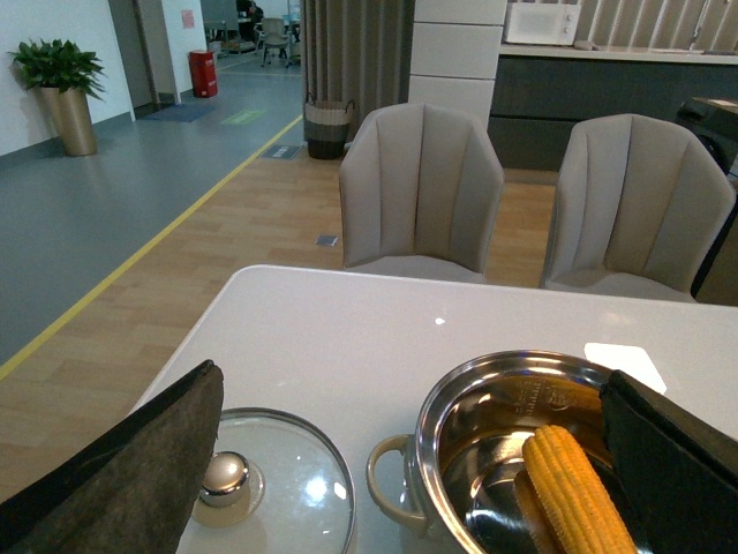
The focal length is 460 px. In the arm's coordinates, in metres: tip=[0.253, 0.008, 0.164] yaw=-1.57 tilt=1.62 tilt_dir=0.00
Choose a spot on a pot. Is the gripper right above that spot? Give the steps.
Pot: pixel (480, 412)
Spot straight below the gripper: below the picture
Offset right in the picture ≈ 0.105 m
Offset up in the picture ≈ 0.246 m
Picture right, in the arm's axes = (cos(yaw), sin(yaw)) = (cos(-1.57), sin(-1.57)) = (0.001, -1.000)
Picture up, in the arm's axes = (-sin(yaw), cos(yaw)) = (1.000, 0.001)
Move = offset right × picture right + offset up × picture up = 0.105 × (0.001, -1.000) + 0.246 × (1.000, 0.001) = (0.246, -0.105) m
Target = tip + move = (0.253, 0.008) + (0.246, -0.105) = (0.499, -0.097) m
Distance to move = √(0.246² + (-0.105)²) = 0.267 m
Lined up (within 0.02 m)? 0.267 ≥ 0.02, so no
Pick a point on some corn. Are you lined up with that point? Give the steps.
Corn: pixel (582, 514)
Spot straight below the gripper: below the picture
Offset right in the picture ≈ 0.150 m
Offset up in the picture ≈ 0.130 m
Picture right, in the arm's axes = (cos(yaw), sin(yaw)) = (cos(-1.57), sin(-1.57)) = (0.001, -1.000)
Picture up, in the arm's axes = (-sin(yaw), cos(yaw)) = (1.000, 0.001)
Move = offset right × picture right + offset up × picture up = 0.150 × (0.001, -1.000) + 0.130 × (1.000, 0.001) = (0.130, -0.150) m
Target = tip + move = (0.253, 0.008) + (0.130, -0.150) = (0.383, -0.142) m
Distance to move = √(0.130² + (-0.150)²) = 0.198 m
Lined up (within 0.02 m)? 0.198 ≥ 0.02, so no
